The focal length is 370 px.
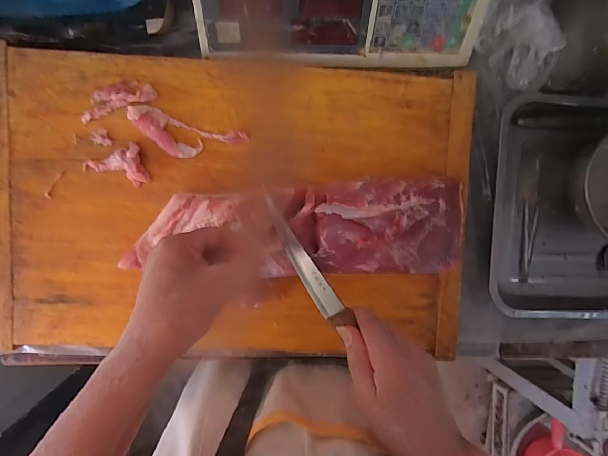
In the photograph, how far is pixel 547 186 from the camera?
509 mm

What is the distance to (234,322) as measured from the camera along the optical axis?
46.1 centimetres

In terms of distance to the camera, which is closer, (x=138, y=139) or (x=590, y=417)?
(x=138, y=139)

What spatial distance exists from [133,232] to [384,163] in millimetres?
321

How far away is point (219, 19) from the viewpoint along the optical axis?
1.380 ft

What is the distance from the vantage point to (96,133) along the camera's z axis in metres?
0.435

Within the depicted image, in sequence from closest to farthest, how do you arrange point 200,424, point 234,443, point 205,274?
1. point 205,274
2. point 234,443
3. point 200,424

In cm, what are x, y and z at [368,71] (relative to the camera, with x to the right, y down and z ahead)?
(7.9, -19.2, 45.1)

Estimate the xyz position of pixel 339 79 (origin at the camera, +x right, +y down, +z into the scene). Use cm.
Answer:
(4.4, -18.0, 44.7)

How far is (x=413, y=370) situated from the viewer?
320mm

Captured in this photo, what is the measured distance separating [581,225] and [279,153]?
43.3 cm

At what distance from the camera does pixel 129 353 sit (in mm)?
274

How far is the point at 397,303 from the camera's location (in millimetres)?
475

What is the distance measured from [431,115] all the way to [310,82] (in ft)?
0.508

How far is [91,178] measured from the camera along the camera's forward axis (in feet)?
1.450

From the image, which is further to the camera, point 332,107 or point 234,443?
point 332,107

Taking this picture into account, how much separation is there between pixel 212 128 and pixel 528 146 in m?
0.431

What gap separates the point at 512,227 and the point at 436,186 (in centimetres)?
17.5

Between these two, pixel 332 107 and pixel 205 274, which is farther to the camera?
pixel 332 107

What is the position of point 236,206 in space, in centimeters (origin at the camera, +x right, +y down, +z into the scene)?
(-7.4, -2.4, 40.1)

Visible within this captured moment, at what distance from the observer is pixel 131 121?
17.12 inches

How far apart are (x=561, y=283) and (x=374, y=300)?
0.944 ft

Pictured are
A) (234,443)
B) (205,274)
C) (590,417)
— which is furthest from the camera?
(590,417)
